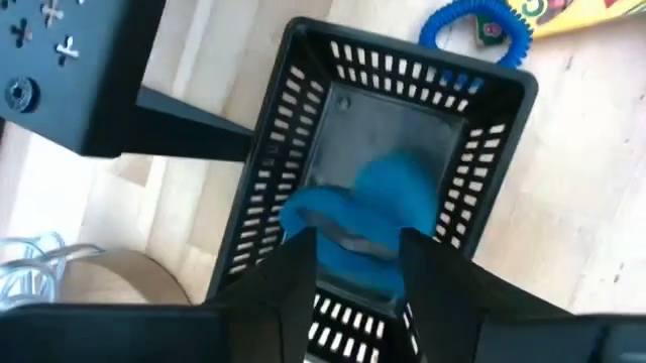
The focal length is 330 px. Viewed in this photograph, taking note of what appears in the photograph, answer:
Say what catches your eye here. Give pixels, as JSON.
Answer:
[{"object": "small black mesh basket", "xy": [303, 151]}]

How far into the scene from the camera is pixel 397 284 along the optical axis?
0.559 ft

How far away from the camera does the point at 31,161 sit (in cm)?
26.4

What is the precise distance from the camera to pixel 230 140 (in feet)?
0.475

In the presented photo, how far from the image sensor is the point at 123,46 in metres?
0.080

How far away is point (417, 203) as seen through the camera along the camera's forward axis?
6.51 inches

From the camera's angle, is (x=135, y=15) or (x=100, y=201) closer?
(x=135, y=15)

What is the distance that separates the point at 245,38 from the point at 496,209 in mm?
189

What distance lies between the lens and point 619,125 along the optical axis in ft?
0.554

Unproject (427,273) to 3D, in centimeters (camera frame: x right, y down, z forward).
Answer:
(2.6, 2.3, 8.3)

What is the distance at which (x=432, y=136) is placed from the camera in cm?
19.1

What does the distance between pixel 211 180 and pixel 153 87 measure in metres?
0.082

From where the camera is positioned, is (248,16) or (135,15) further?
(248,16)

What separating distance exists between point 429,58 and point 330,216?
88mm

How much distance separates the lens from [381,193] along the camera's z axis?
0.167 m

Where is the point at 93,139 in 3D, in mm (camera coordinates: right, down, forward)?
(-60, -12, 84)

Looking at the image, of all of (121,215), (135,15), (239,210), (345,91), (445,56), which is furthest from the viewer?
(121,215)

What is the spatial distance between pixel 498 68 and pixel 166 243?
0.234 m
